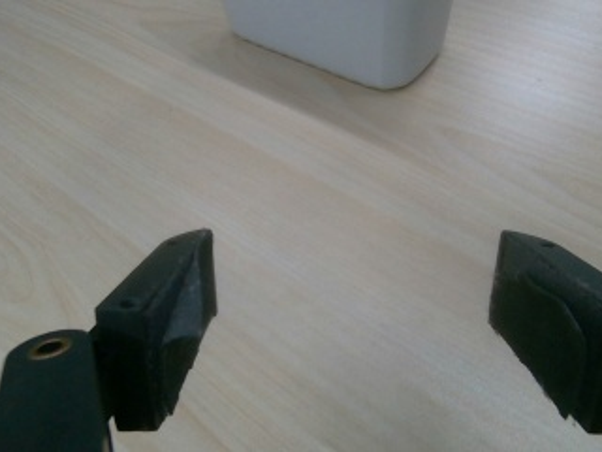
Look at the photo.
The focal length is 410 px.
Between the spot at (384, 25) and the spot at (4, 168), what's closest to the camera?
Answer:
The spot at (384, 25)
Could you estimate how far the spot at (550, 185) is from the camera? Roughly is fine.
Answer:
0.19 meters
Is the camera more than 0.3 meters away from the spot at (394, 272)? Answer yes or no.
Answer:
No
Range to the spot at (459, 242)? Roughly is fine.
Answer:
0.18 meters
